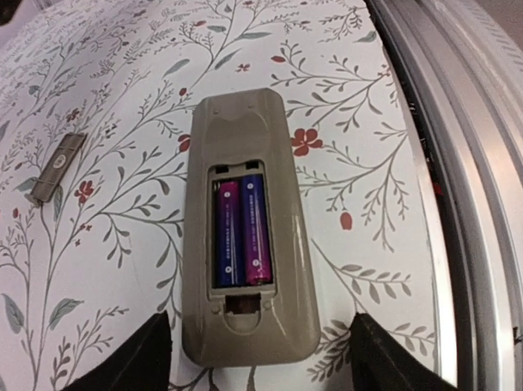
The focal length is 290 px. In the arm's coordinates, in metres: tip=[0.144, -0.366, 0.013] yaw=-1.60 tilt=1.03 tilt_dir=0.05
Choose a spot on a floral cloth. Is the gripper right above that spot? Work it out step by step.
Floral cloth: pixel (114, 65)
Going straight down, the gripper lands at: (261, 329)
Gap right in the picture ≈ -0.137 m
Gap up in the picture ≈ 0.207 m
Picture right, in the arm's axes = (cos(yaw), sin(yaw)) = (cos(-1.60), sin(-1.60)) = (-0.029, -1.000)
Picture up, in the arm's axes = (-sin(yaw), cos(yaw)) = (1.000, -0.029)
Move = gap right · picture right + gap up · picture up = -0.137 · (-0.029, -1.000) + 0.207 · (1.000, -0.029) = (0.211, 0.131) m
Goal = tip + move = (0.144, -0.366) + (0.211, 0.131) = (0.355, -0.235) m
Distance to move = √(0.211² + 0.131²) = 0.248 m
Lined up (within 0.02 m)? 0.248 ≥ 0.02, so no
